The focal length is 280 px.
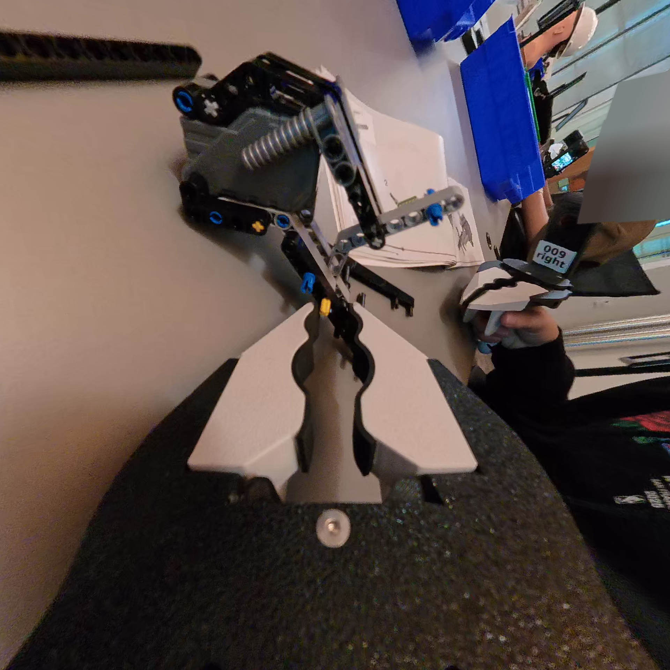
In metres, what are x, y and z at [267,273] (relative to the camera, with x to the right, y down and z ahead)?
(-0.033, -0.030, 0.139)

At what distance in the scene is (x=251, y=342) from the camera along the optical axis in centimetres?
12.7

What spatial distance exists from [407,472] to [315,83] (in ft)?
0.374

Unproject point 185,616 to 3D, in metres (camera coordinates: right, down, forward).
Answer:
(-0.022, 0.040, 0.041)

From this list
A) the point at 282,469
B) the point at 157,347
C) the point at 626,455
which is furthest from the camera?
the point at 626,455

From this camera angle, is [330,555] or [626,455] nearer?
[330,555]

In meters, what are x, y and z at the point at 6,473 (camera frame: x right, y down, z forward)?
(-0.082, 0.034, 0.070)

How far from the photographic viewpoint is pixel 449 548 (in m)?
0.047

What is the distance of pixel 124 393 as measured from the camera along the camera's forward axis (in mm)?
90

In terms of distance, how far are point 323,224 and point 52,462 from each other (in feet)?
0.528

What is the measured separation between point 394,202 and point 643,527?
346mm

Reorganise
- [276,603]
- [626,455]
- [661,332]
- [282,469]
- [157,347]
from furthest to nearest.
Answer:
1. [661,332]
2. [626,455]
3. [157,347]
4. [282,469]
5. [276,603]

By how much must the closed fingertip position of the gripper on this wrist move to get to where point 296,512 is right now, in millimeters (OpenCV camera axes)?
(-7, 47, -101)

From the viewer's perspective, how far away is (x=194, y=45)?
126 mm

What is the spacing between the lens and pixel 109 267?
0.092 metres

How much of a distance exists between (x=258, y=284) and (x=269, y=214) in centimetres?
3.4

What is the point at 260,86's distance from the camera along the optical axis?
0.280 feet

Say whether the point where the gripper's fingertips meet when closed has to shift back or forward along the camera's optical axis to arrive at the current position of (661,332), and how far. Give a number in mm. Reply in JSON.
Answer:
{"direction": "forward", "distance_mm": 2784}

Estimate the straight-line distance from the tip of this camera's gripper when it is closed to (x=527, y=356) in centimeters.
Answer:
34.2

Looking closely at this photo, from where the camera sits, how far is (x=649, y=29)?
382.2cm

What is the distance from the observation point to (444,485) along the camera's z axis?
2.39 inches

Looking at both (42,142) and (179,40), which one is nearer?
(42,142)

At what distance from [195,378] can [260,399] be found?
1.62 inches

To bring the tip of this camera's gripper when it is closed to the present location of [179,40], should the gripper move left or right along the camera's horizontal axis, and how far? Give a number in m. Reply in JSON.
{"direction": "left", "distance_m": 0.067}

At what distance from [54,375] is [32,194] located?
5.2 centimetres

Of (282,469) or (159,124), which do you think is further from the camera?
(159,124)

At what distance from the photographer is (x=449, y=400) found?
8.1 cm
